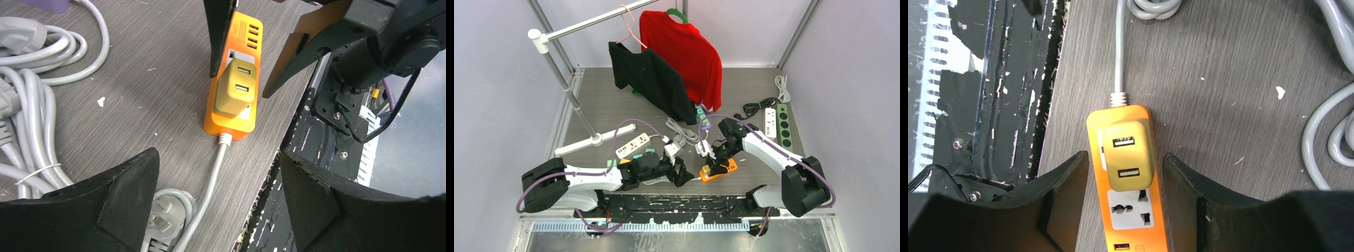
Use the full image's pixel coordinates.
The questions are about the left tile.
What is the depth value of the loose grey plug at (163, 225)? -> It's roughly 17.8 centimetres from the lens.
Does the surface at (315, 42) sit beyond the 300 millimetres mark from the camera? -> no
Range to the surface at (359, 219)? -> The camera is 6.3 centimetres from the surface at (359, 219).
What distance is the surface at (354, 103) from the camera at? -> The camera is 33.4 centimetres from the surface at (354, 103).
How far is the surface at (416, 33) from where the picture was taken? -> It's roughly 23.2 centimetres from the lens.
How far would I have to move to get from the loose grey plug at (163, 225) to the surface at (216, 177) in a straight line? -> roughly 6.5 centimetres
